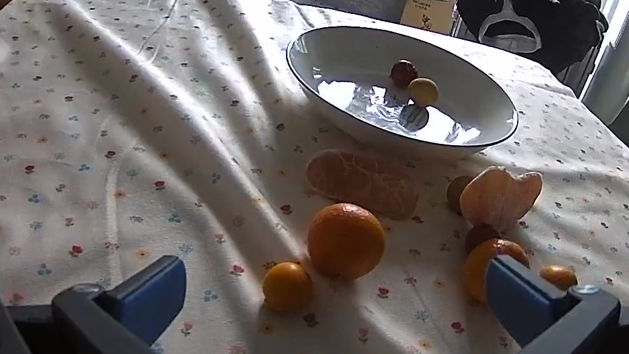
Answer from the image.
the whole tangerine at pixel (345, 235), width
About 0.040 m.
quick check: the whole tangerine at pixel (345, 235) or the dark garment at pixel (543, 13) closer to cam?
The whole tangerine.
